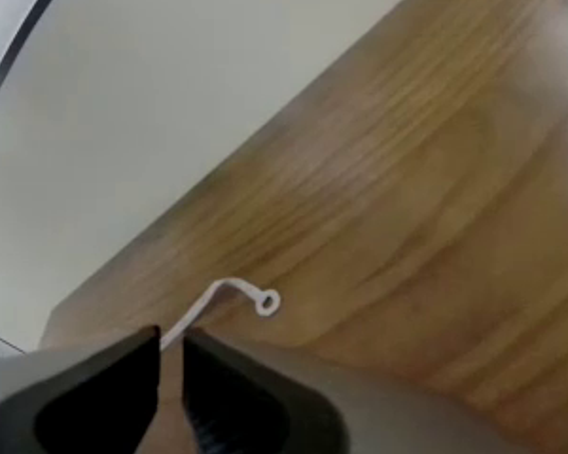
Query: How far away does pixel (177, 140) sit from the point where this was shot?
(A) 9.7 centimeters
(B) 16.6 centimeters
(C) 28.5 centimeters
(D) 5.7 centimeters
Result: (C)
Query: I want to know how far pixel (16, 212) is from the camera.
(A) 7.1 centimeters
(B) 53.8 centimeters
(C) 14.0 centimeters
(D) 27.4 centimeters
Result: (D)
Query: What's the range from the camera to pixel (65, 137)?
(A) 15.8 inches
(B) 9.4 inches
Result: (B)
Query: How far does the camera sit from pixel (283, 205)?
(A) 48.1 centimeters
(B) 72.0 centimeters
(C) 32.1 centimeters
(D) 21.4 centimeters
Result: (D)
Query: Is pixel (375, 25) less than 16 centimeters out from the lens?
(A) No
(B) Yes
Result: (A)
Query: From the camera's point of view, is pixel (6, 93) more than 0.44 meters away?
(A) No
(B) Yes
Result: (A)
